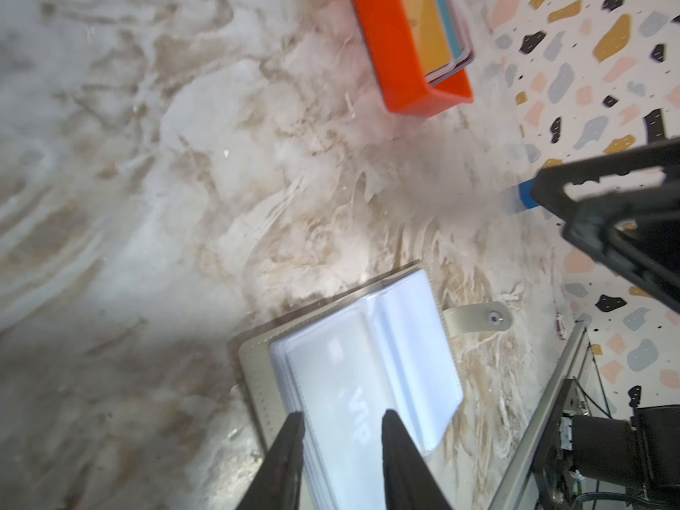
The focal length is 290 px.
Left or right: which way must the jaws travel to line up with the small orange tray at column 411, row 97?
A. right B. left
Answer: A.
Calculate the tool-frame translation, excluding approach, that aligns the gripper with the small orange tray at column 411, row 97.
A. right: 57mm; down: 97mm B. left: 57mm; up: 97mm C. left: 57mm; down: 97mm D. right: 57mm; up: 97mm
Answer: D.
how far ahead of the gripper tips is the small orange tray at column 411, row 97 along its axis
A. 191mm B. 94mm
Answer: A.
